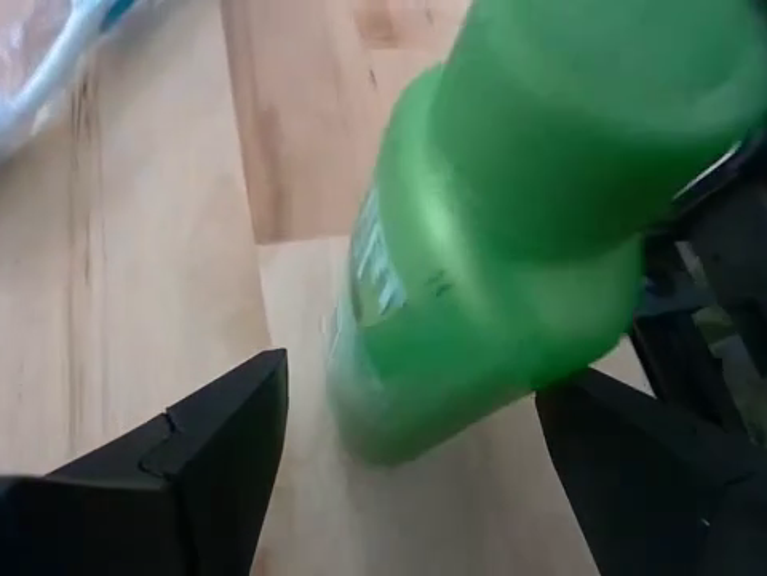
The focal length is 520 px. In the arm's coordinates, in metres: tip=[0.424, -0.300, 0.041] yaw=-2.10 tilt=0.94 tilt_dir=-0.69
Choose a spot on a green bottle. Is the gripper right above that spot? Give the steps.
Green bottle: pixel (524, 240)
Where the gripper would land: (414, 383)
Gap right in the picture ≈ -0.006 m (as if seen from straight overhead; perspective puts the point's pixel right of the landing spot)
Gap up in the picture ≈ -0.011 m (as if seen from straight overhead; perspective puts the point's pixel above the landing spot)
Picture right, in the arm's axes = (cos(yaw), sin(yaw)) = (cos(-2.10), sin(-2.10)) = (-0.505, -0.863)
Picture up, in the arm's axes = (-sin(yaw), cos(yaw)) = (0.863, -0.505)
Move = gap right * picture right + gap up * picture up = -0.006 * (-0.505, -0.863) + (-0.011) * (0.863, -0.505) = (-0.006, 0.011) m
Target = tip + move = (0.424, -0.300) + (-0.006, 0.011) = (0.418, -0.289) m
Length of the move = sqrt((-0.006)^2 + 0.011^2) = 0.013 m
Lined up (within 0.02 m)? 0.013 < 0.02, so yes
